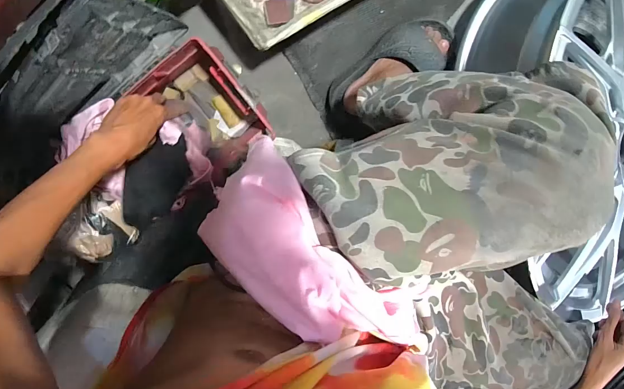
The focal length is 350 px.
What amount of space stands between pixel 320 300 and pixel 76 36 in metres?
0.359

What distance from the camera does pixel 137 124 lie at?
1.291ft

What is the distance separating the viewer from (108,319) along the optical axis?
0.362 metres

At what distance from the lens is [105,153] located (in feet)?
1.145

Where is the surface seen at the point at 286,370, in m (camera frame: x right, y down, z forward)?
(-0.012, 0.118, 0.209)

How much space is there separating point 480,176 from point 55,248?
0.589m

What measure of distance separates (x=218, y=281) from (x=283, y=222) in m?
0.129

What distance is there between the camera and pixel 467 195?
0.230 meters

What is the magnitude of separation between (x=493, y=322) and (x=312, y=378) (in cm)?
32.4

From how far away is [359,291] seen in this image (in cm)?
28.5

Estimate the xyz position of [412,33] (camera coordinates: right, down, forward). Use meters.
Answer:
(0.188, -0.277, 0.544)

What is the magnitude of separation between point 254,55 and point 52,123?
0.377m

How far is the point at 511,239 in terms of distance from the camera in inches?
8.58

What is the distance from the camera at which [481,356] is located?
0.388m

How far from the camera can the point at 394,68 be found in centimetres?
55.5

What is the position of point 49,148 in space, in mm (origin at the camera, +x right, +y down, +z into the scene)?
(-426, -79, 442)

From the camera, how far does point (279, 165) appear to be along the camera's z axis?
328mm
